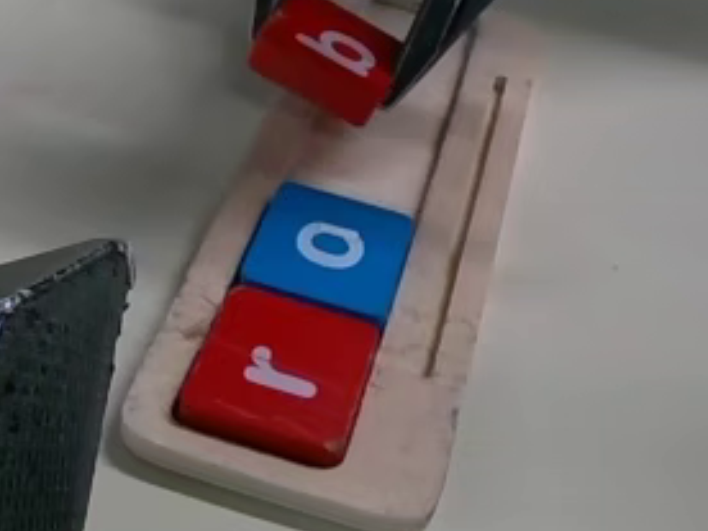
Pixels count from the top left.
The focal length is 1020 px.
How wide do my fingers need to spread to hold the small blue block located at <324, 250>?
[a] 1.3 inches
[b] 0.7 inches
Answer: [a] 1.3 inches
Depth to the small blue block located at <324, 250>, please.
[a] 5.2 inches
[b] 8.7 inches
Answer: [b] 8.7 inches
